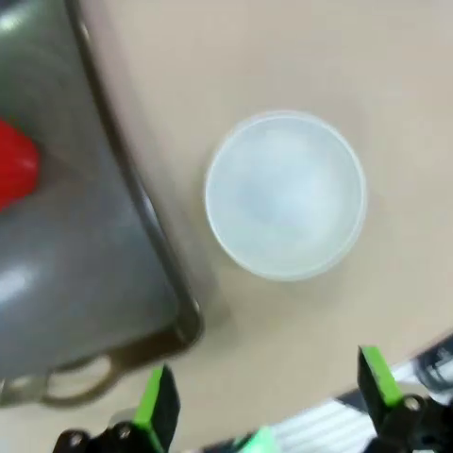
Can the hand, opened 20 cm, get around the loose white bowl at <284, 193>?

yes

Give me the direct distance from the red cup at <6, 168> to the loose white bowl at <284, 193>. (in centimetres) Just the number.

20.1

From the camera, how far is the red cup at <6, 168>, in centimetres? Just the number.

18.6

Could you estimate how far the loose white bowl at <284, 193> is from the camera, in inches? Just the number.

10.1

